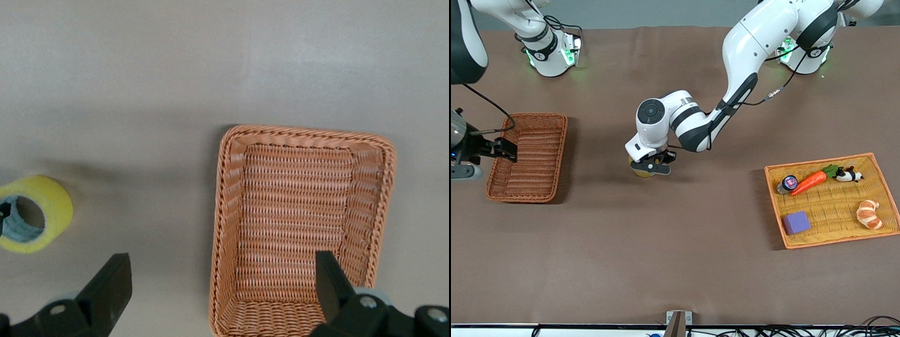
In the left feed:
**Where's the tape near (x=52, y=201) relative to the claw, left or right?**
Left, as far as I can tell.

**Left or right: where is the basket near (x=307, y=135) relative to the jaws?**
I'm going with right.

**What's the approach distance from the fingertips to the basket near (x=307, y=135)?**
Approximately 0.267 metres.

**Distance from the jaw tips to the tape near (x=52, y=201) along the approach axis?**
About 0.292 metres, forward only.

